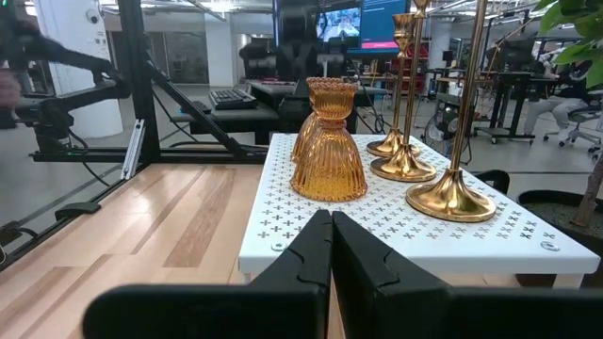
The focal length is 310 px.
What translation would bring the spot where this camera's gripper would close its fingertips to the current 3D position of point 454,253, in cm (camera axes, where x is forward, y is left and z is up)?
(7.4, -8.1, -3.1)

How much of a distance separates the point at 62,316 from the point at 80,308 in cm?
1.5

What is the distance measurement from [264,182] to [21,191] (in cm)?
327.5

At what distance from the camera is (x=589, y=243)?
274 mm

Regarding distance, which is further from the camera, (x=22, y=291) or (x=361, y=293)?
(x=22, y=291)

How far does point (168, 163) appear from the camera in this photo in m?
0.75

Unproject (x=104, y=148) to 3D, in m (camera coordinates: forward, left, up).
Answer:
(0.787, 0.516, 0.061)

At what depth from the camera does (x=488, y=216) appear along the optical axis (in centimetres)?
22.3

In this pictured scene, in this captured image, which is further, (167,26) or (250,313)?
(167,26)

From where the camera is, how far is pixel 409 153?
1.031 feet

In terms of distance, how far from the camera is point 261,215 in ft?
0.73

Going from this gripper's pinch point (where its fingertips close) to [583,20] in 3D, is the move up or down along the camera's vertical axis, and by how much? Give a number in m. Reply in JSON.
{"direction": "up", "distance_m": 0.167}

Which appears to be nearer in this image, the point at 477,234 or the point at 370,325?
the point at 370,325

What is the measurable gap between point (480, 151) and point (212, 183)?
402.5 cm

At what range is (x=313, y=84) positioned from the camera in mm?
247

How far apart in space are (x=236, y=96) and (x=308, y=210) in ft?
3.40

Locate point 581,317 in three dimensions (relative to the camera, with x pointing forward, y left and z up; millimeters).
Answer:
(35, -32, -17)

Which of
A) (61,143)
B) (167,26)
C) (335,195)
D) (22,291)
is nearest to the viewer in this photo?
(335,195)

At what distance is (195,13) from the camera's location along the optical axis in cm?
381.4

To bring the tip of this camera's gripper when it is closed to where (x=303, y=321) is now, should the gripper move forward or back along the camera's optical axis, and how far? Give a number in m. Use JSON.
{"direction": "back", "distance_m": 0.075}

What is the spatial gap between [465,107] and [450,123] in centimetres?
387.9

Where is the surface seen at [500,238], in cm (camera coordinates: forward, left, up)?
(19.9, -13.0, -4.4)

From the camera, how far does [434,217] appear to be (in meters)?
0.23

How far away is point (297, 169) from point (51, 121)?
0.75 meters

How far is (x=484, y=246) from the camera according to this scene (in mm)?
191

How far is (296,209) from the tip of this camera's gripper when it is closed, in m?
0.13

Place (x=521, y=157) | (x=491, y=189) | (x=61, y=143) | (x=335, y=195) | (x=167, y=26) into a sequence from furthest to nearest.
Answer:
(x=167, y=26)
(x=521, y=157)
(x=61, y=143)
(x=491, y=189)
(x=335, y=195)
